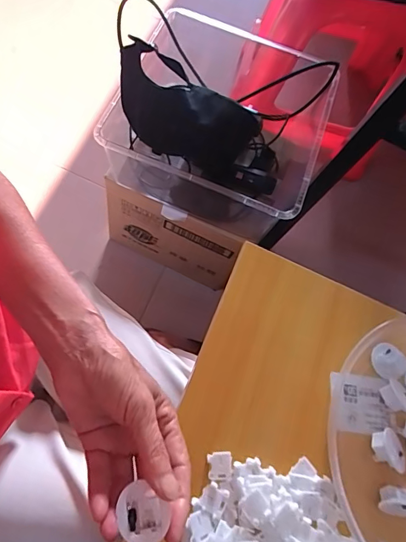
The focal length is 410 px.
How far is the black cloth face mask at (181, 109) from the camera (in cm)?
57.0
